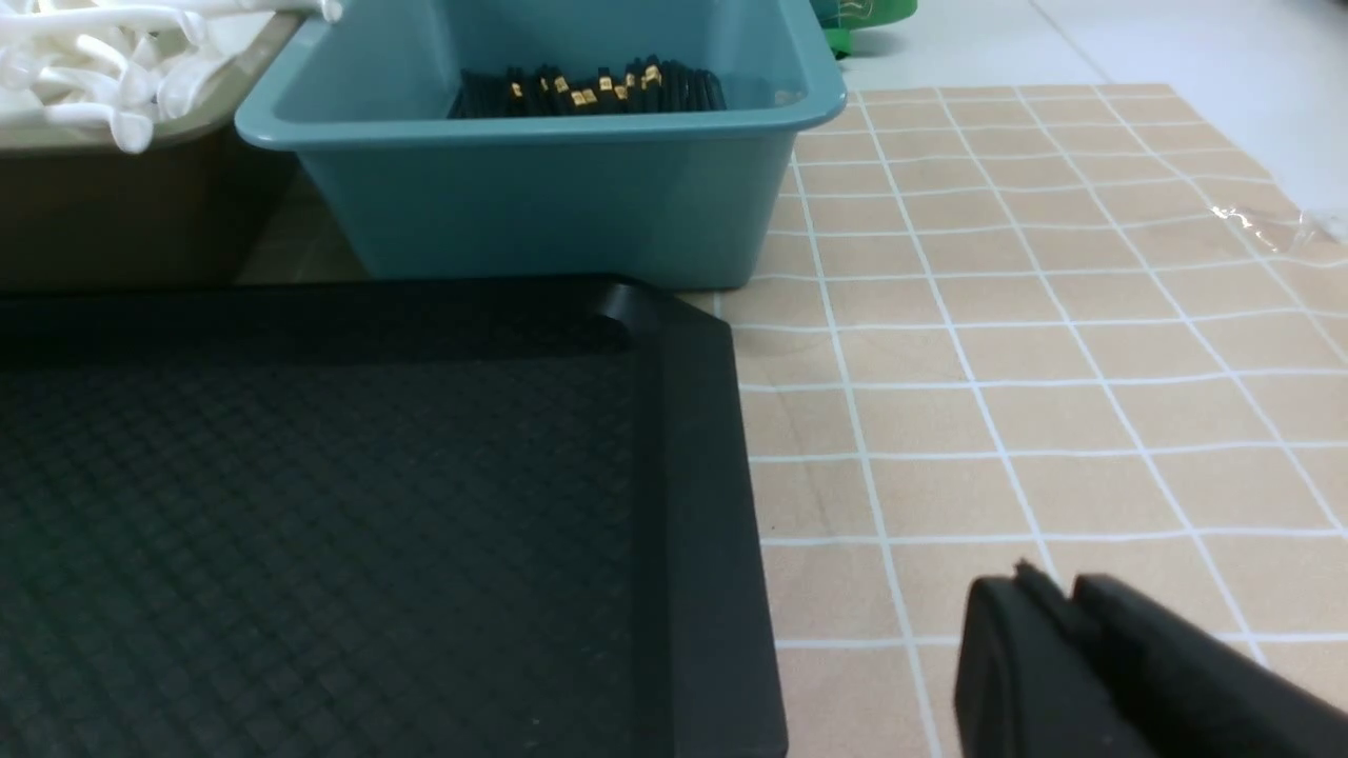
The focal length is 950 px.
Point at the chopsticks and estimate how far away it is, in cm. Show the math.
Location: (591, 90)
Edges: (457, 93), (720, 82)
Size in the image = √((720 − 457)² + (93 − 82)²) = 263 px
Actual size ≈ 16.0 cm
Depth = focal length × actual size ÷ size in the image = 950 × 16.0 ÷ 263 = 57.8 cm
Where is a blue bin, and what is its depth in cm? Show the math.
Location: (548, 200)
Edges: (257, 145), (792, 145)
Size in the image = 792 − 257 = 535 px
Actual size ≈ 19.2 cm
Depth = focal length × actual size ÷ size in the image = 950 × 19.2 ÷ 535 = 34.1 cm
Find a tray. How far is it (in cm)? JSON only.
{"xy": [316, 505], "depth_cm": 31.6}
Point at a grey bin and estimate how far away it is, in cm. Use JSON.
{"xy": [117, 212], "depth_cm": 36.7}
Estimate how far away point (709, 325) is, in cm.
34.3
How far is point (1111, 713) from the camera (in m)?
0.08
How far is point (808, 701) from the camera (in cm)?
26.0
